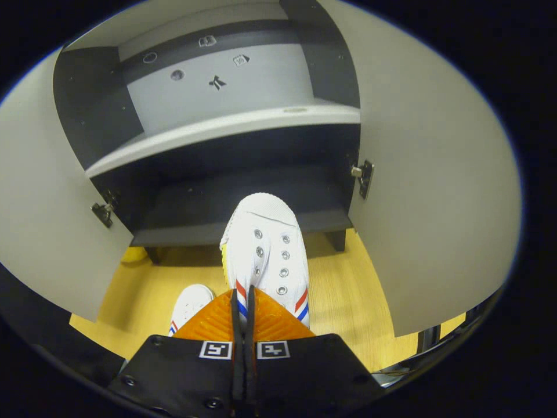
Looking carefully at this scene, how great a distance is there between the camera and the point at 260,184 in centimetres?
42.2

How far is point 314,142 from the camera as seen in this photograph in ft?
1.504

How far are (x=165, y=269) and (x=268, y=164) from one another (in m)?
0.412

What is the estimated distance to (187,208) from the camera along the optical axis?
0.371 m

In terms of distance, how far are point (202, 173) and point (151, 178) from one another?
14.8 cm

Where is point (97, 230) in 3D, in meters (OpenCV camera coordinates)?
(-0.318, 0.042, 0.208)

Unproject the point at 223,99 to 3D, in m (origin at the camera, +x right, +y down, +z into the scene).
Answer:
(-0.124, -0.323, 0.383)

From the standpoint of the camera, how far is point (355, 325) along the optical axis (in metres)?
0.256

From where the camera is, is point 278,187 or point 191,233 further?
point 278,187

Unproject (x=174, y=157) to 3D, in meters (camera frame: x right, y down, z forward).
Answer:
(-0.282, -0.169, 0.435)

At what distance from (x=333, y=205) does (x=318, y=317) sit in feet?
0.787

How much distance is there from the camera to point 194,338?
0.065 metres

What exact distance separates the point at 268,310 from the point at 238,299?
26 mm

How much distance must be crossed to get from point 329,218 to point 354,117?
7.69 inches

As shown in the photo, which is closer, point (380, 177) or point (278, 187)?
point (380, 177)

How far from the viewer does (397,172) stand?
0.553ft

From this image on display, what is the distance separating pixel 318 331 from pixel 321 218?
0.235 meters

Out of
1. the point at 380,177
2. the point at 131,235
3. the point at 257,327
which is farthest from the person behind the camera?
the point at 131,235

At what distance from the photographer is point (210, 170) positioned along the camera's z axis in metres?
0.484

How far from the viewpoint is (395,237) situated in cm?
18.8

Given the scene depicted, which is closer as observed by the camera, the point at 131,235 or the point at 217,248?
the point at 131,235

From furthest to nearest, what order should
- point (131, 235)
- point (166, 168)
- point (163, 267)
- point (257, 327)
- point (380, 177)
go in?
point (166, 168) > point (163, 267) > point (131, 235) > point (380, 177) > point (257, 327)

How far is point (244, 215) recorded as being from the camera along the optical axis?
15.4cm
